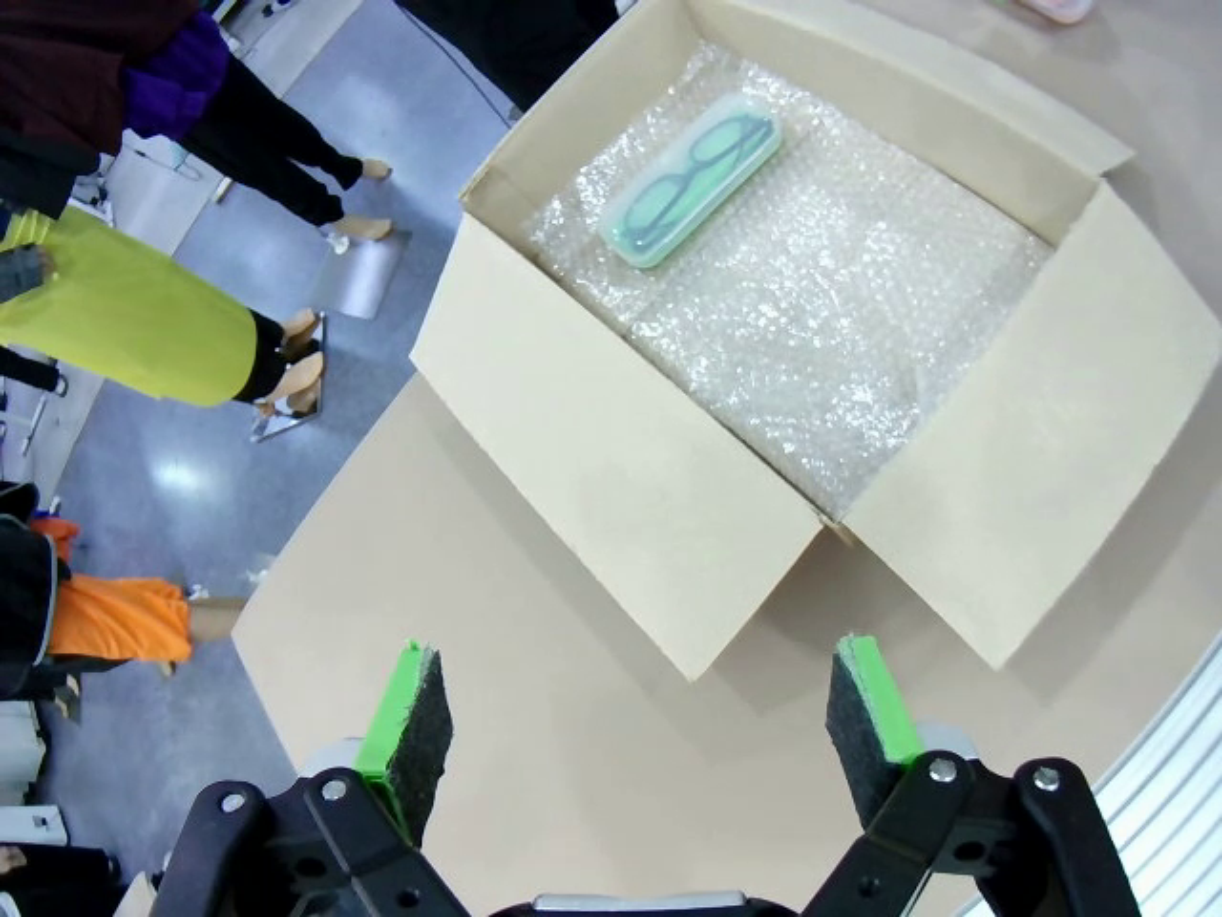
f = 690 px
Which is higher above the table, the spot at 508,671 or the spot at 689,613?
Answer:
The spot at 689,613
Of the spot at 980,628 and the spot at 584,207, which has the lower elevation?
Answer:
The spot at 584,207
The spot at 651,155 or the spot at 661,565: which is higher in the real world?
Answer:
The spot at 661,565
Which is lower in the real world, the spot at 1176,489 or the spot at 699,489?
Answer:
The spot at 1176,489
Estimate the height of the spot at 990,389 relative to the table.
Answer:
11 cm
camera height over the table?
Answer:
44 cm
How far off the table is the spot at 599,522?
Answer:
7 cm
